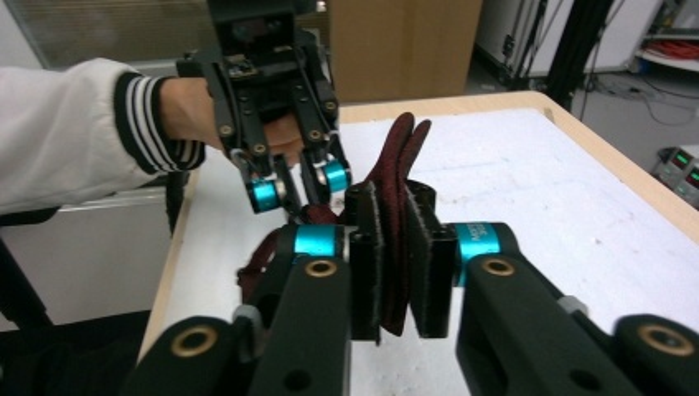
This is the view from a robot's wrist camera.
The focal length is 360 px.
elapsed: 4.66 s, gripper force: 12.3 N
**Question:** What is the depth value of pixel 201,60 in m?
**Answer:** 0.20

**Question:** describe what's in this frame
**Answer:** A black gripper with blue bands holds a dark maroon piece of cloth over a white-topped table, while a person in a white sleeve with a striped cuff works a second similar gripper next to it.

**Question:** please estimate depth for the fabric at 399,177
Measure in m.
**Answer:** 0.11

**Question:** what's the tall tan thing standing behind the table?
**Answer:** It looks like a cardboard box.

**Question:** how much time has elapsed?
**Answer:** 4.66 s have elapsed.

